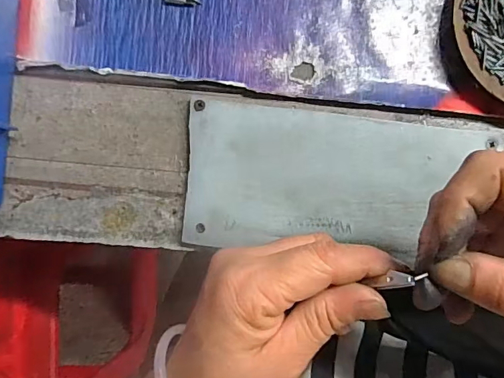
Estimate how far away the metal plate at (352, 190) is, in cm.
27.8
